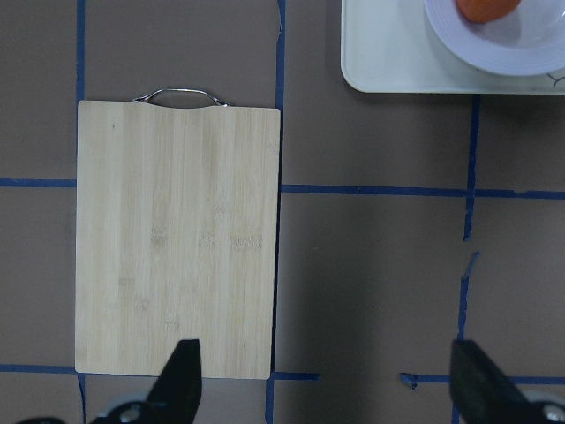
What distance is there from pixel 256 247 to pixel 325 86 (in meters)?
0.214

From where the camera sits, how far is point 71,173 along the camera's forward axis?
50.3cm

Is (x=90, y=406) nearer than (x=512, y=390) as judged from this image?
No

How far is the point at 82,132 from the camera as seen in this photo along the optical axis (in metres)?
0.492

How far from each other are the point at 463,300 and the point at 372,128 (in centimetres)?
24.3

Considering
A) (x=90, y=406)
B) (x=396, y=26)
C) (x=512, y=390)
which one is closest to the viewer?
(x=512, y=390)

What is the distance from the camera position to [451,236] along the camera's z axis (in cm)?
50.7

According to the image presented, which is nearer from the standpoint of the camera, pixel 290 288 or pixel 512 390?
pixel 512 390

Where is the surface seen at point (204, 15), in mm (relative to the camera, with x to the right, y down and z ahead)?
(-97, -238, 492)

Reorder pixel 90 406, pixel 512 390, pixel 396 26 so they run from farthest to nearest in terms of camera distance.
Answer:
pixel 90 406 > pixel 396 26 > pixel 512 390

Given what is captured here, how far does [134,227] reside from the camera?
498mm

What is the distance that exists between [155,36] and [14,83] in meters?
0.182

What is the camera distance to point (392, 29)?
49.2 centimetres

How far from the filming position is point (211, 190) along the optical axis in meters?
0.495

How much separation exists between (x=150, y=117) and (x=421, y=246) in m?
0.367

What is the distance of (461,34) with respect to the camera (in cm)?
49.3

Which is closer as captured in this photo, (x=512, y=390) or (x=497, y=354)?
(x=512, y=390)

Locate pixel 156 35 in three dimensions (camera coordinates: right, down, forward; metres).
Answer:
(-0.154, -0.214, 0.493)

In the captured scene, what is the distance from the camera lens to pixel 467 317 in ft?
1.686

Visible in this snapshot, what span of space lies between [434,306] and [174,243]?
0.333m

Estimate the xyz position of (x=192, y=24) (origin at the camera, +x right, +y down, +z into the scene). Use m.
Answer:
(-0.112, -0.228, 0.492)

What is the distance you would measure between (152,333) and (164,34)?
1.195ft

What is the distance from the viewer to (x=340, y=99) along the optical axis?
49.9 cm
